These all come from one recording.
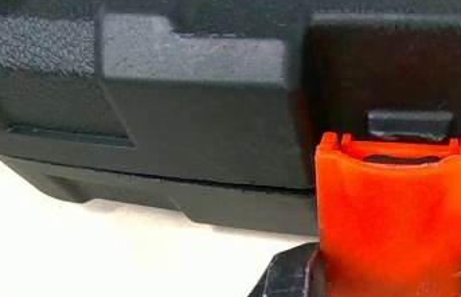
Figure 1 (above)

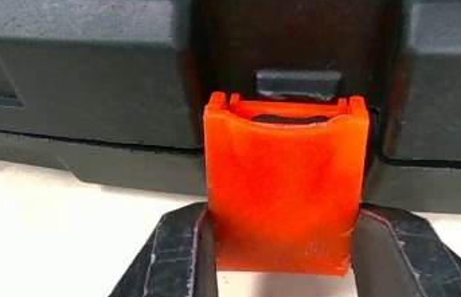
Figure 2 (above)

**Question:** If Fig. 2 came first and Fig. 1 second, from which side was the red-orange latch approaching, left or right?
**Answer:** left

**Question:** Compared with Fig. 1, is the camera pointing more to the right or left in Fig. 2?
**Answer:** right

